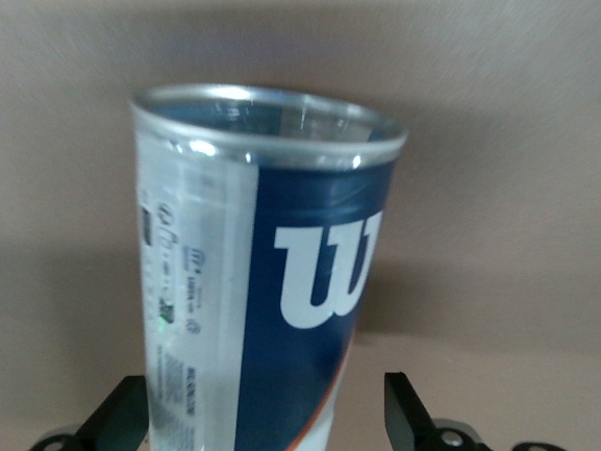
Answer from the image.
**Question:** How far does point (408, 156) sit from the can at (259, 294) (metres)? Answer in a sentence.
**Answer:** Point (408, 156) lies at a distance from the can at (259, 294) of about 0.081m.

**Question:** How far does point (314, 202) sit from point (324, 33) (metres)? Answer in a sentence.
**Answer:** Point (314, 202) lies at a distance from point (324, 33) of about 0.071m.

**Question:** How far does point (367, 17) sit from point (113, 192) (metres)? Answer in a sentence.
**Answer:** Point (367, 17) lies at a distance from point (113, 192) of about 0.121m.

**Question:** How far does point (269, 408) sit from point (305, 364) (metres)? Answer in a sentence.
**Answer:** Point (269, 408) lies at a distance from point (305, 364) of about 0.018m.

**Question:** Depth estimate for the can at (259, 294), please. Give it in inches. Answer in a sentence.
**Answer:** The range from the camera to the can at (259, 294) is 4.0in.

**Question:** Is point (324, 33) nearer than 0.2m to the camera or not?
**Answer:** yes

